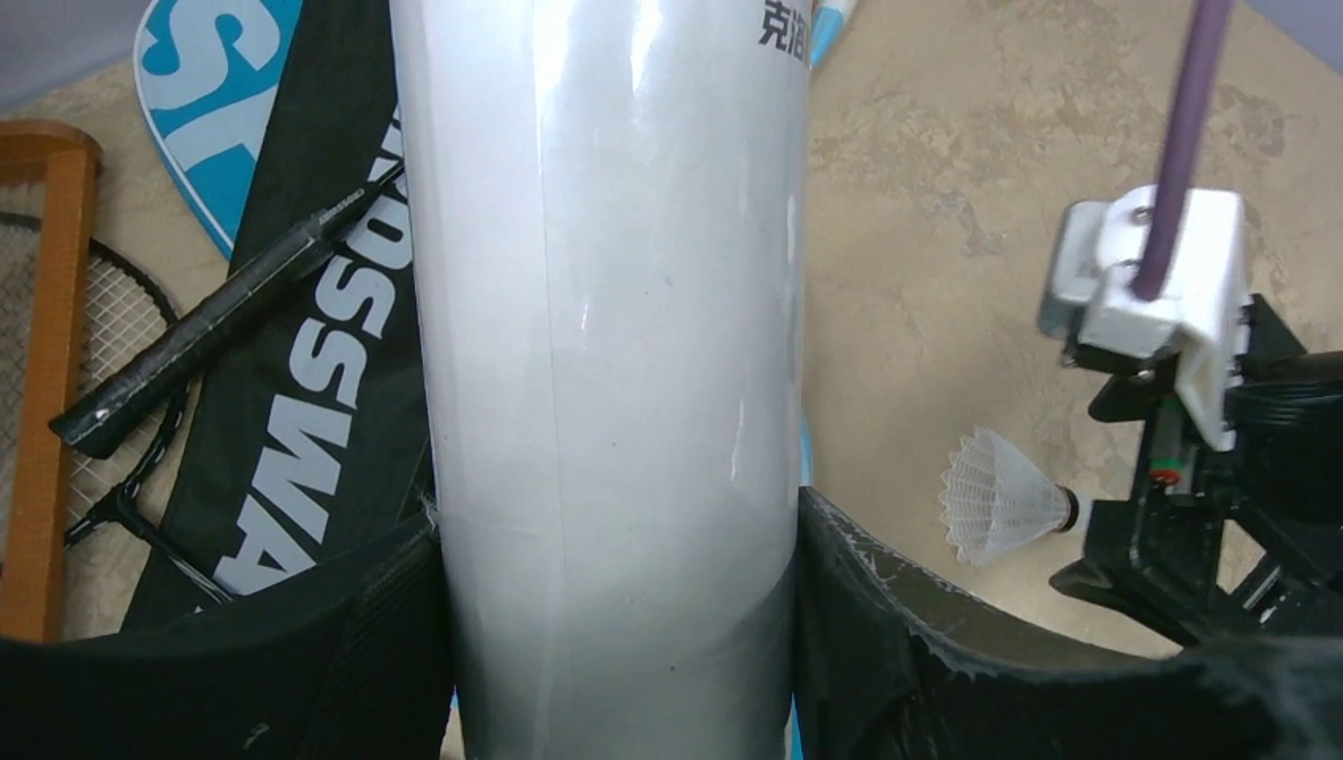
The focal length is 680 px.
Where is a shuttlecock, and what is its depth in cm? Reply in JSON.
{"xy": [1001, 501], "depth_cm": 38.3}
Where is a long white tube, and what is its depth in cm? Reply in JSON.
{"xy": [602, 285], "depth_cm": 8.6}
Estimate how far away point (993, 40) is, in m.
0.514
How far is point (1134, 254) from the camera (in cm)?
19.1
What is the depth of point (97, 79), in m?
0.439
